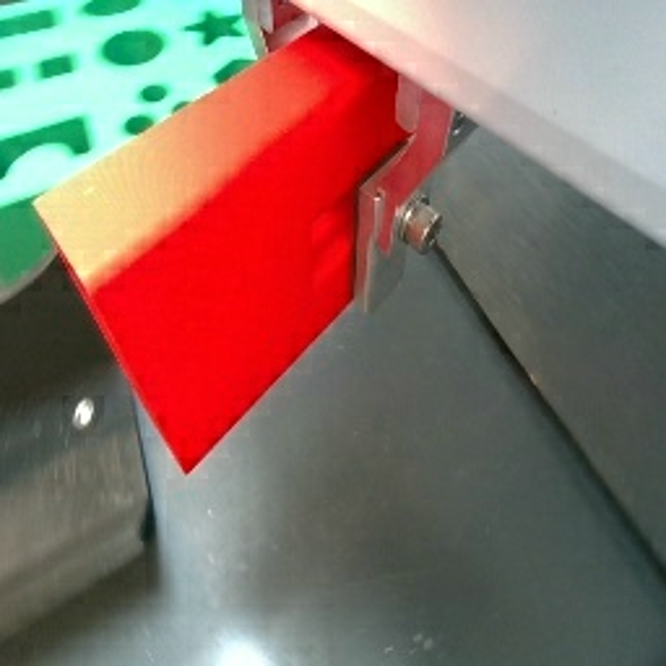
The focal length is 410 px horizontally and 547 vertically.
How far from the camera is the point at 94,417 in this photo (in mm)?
212

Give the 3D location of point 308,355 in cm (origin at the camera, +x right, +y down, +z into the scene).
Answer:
(-1.0, 1.0, 24.3)

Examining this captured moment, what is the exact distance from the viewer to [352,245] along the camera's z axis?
131 millimetres

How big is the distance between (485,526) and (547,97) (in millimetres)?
171

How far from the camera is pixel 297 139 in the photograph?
0.098 meters

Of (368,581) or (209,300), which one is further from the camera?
(368,581)

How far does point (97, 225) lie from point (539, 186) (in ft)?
0.779

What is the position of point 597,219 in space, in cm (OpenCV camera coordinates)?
(14.5, -4.5, 21.4)

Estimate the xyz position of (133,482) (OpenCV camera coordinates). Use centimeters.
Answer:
(-9.3, 5.5, 19.6)

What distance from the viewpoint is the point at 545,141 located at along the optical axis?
0.065m

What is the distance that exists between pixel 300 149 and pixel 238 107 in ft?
0.056

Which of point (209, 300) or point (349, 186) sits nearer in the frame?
point (209, 300)

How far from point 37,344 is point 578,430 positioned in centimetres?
27.8

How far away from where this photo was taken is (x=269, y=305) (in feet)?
0.373

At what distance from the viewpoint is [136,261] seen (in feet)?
0.264

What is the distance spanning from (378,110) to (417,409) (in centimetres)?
14.3

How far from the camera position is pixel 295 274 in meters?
0.116

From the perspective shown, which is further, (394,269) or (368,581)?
(368,581)

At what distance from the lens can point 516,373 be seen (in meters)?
0.240

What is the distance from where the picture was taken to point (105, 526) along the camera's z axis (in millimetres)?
185

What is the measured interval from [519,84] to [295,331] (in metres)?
0.080

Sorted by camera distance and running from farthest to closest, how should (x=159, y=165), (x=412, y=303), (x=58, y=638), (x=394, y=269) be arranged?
(x=412, y=303) > (x=58, y=638) > (x=394, y=269) > (x=159, y=165)

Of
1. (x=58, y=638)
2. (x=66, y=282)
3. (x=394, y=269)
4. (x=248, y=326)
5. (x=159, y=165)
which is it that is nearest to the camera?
(x=159, y=165)
